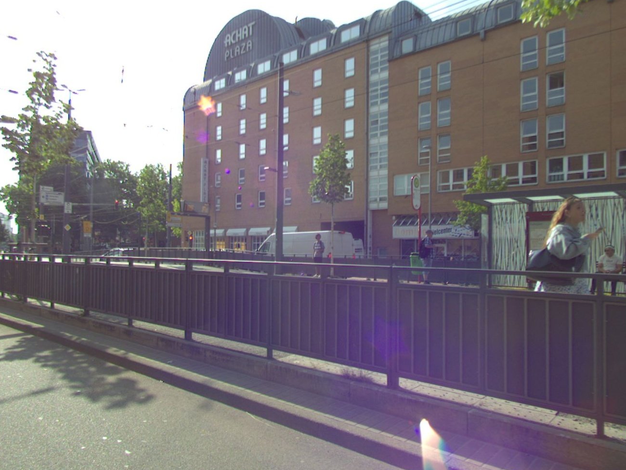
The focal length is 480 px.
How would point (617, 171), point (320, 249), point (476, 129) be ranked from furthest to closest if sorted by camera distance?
1. point (476, 129)
2. point (617, 171)
3. point (320, 249)

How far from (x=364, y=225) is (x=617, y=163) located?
18.6 metres

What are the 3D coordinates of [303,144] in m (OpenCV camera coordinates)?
(-1.00, -8.68, 47.73)

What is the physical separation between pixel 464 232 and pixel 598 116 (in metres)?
10.8

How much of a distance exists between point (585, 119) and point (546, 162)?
328 centimetres

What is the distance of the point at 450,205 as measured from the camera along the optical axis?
3757 centimetres

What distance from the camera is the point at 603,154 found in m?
31.3

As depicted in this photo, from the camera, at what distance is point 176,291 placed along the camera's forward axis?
5.88 meters

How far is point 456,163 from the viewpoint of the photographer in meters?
37.4

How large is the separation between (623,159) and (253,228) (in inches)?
1302

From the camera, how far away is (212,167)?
188 feet

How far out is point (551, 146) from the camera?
34982 millimetres

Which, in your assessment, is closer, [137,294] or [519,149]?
[137,294]

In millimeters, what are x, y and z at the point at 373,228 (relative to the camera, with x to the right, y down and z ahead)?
(5248, -553, 42939)

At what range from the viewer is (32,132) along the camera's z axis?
11.0 m

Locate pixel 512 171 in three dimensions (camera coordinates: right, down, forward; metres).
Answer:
(16.03, -4.96, 40.27)

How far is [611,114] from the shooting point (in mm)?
31133

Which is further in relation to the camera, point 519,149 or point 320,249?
point 519,149

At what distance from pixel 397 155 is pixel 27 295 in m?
34.8

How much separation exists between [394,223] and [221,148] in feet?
82.4

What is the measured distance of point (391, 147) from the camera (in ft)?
135

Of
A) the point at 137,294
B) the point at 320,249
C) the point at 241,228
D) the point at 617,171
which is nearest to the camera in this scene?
the point at 137,294

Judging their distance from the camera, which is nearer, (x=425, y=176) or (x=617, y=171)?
(x=617, y=171)
